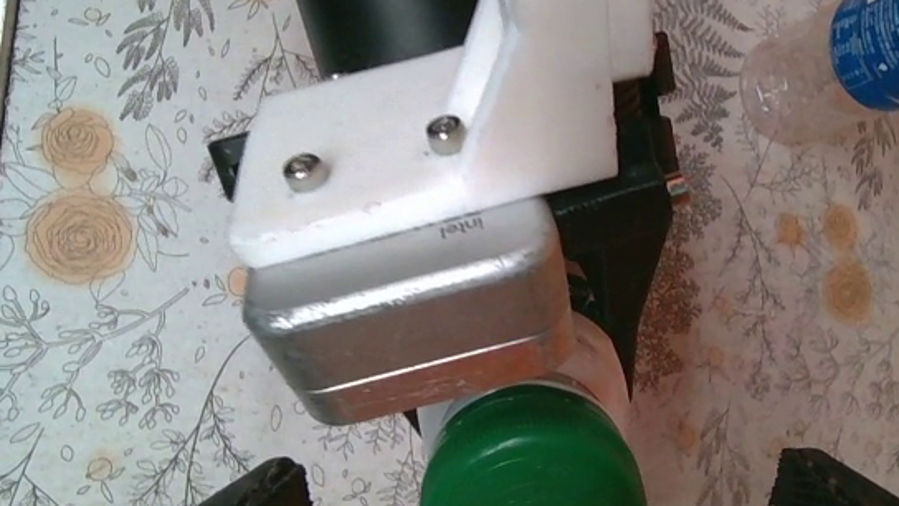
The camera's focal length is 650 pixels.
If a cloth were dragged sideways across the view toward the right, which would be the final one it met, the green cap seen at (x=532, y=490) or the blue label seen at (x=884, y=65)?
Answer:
The blue label
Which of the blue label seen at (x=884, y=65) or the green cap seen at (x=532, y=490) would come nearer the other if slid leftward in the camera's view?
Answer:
The blue label
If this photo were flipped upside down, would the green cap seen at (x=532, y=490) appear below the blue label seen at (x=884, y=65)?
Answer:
No
